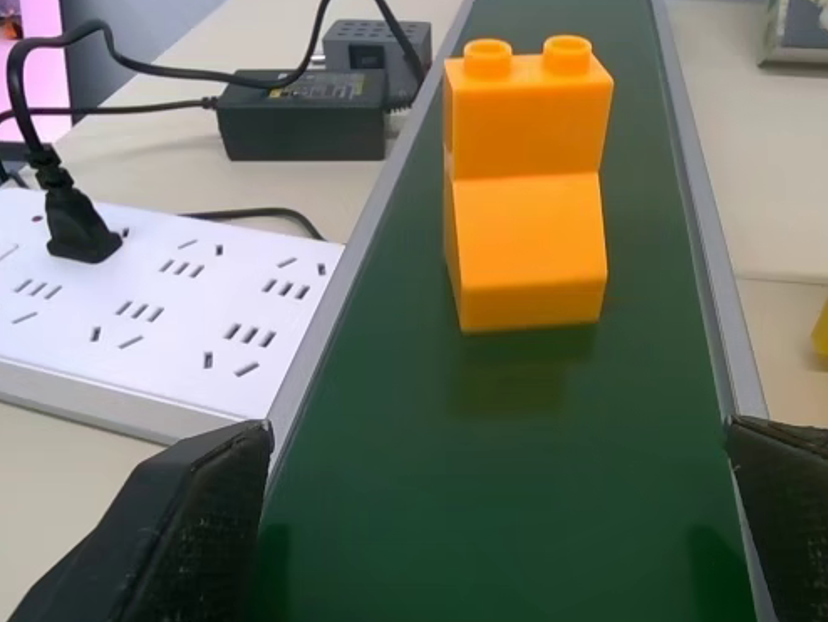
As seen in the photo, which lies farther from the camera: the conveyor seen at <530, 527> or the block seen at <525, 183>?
block
